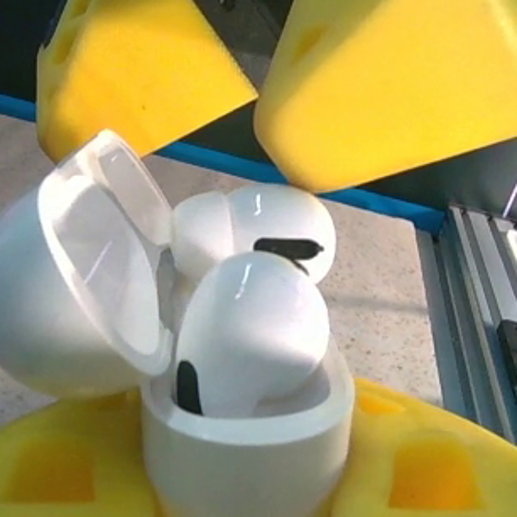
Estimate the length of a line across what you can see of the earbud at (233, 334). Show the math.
True span ≈ 1.6 cm
Edges: (179, 334), (330, 334)
Apparent span = 330 - 179 = 151 px
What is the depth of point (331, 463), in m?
0.06
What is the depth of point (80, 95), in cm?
14.7
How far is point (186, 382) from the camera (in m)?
0.06
